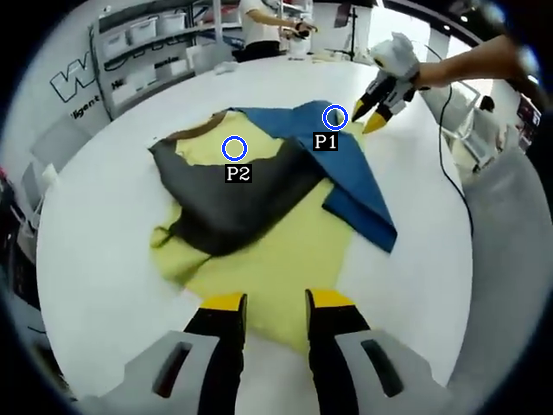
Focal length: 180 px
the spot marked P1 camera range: 27.7 cm
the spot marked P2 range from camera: 24.9 cm
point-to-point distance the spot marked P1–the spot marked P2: 17.7 cm
